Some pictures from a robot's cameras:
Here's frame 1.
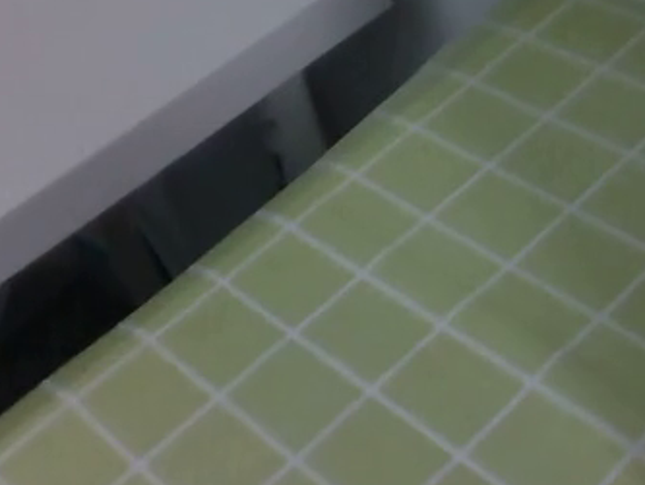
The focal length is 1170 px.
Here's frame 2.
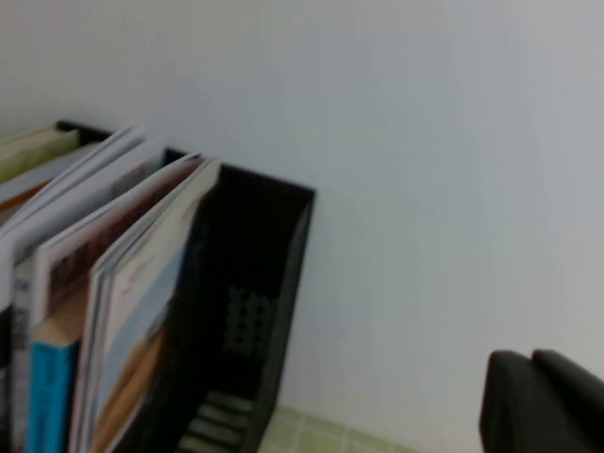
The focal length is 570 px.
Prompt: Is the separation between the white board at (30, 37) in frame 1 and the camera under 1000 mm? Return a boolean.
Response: true

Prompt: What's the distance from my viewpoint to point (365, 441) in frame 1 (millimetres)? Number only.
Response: 434

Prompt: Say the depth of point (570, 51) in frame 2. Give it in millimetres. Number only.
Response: 434

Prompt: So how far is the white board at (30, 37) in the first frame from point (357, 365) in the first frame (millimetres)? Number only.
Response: 329

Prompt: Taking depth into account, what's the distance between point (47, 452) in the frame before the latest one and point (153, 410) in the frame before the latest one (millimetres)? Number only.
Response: 44

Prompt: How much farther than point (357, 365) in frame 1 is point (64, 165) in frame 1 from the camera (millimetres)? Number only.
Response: 133

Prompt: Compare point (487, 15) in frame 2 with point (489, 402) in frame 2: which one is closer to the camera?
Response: point (489, 402) in frame 2

